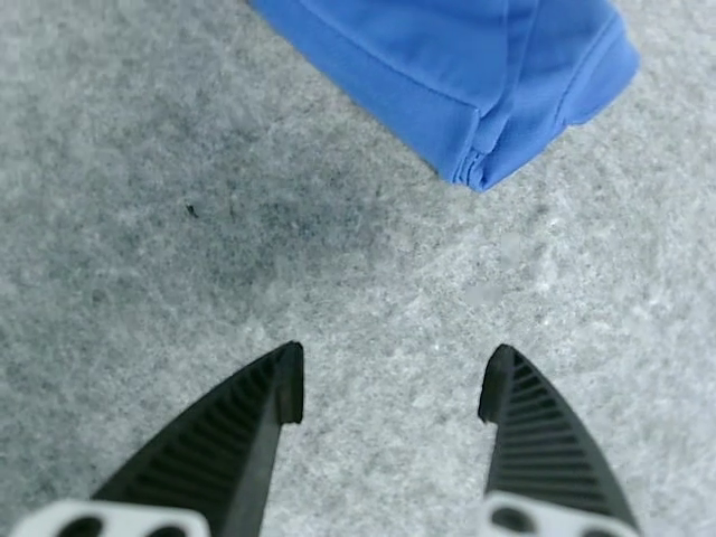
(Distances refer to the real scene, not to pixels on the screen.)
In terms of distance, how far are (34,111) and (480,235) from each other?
166 millimetres

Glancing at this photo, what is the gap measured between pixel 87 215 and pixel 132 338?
0.04 metres

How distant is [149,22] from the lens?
18.1 cm

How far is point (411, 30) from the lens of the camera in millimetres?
177

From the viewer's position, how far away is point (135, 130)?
172 millimetres

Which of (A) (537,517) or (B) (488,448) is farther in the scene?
(B) (488,448)

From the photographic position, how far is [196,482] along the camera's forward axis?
0.276 ft

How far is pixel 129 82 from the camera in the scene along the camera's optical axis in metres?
0.17

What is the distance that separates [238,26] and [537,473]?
0.589 feet

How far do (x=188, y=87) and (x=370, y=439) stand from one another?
0.14 meters

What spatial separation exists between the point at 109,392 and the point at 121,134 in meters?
0.08

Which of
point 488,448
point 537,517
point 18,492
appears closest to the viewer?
point 537,517

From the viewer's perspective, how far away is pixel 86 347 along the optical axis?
16.0 cm

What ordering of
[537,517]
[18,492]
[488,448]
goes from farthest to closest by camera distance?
[488,448]
[18,492]
[537,517]

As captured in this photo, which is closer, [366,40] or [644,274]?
[366,40]

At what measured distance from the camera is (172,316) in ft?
0.55

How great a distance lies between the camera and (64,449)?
0.15 meters

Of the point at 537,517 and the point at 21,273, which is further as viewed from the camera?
the point at 21,273

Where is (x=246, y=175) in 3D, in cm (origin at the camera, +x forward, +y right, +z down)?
(18.3, -3.7, -3.2)

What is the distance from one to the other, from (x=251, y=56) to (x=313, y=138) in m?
0.04

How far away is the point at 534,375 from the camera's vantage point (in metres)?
0.11

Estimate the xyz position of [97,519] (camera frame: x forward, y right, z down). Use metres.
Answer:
(0.072, -0.036, 0.036)

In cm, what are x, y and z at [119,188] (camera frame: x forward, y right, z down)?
(16.8, -7.6, -2.5)
